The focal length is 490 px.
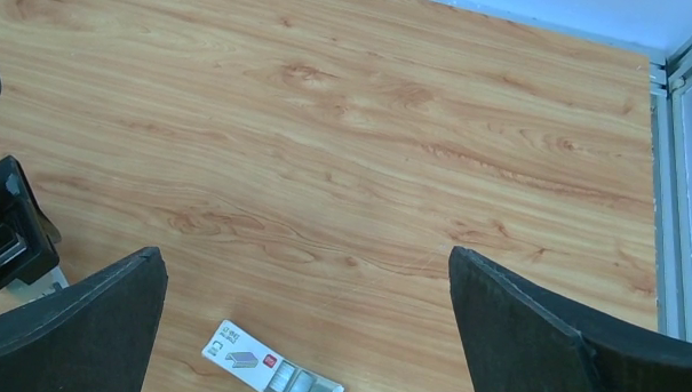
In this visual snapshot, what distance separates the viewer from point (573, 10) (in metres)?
0.579

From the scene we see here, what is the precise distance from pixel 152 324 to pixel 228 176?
1.051ft

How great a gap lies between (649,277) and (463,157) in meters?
0.191

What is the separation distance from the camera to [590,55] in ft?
1.850

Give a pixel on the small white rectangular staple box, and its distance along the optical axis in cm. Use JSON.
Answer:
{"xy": [270, 370], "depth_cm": 35.3}

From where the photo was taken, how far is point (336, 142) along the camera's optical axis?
0.472 meters

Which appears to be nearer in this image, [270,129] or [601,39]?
[270,129]

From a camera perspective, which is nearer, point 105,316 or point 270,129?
point 105,316

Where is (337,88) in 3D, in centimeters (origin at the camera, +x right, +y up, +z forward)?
(-0.9, 10.9, 50.1)

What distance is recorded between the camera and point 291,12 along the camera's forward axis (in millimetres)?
542

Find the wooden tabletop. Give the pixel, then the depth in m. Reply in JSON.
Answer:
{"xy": [344, 135], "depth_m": 0.476}

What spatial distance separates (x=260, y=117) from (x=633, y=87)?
400mm

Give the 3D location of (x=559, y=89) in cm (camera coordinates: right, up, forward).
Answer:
(22.5, 11.2, 53.5)

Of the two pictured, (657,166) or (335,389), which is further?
(657,166)

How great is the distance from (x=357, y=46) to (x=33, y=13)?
1.145 feet

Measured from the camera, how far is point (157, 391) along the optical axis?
353mm

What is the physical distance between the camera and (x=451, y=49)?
543mm

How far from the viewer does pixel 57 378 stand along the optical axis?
0.081 m

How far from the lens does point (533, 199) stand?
1.540ft
